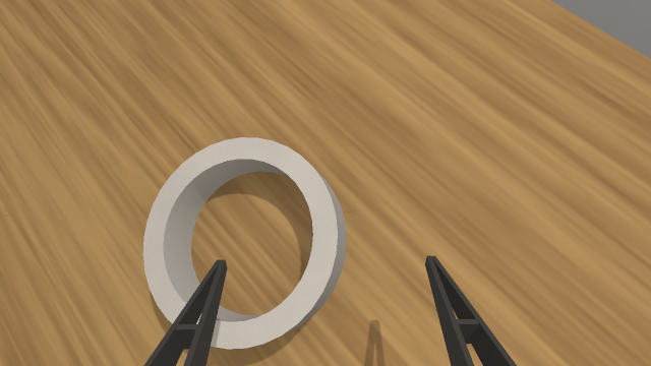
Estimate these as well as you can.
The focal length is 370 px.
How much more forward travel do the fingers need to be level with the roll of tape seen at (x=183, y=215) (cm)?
Approximately 6.1 cm.
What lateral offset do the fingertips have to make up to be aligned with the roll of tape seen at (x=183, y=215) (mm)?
74 mm left.
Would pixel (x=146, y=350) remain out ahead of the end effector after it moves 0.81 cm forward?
Yep.
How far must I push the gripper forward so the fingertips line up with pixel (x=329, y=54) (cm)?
Approximately 12.7 cm.
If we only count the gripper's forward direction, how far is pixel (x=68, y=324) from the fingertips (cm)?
Approximately 3.6 cm.
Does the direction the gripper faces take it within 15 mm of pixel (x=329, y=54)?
Nope.
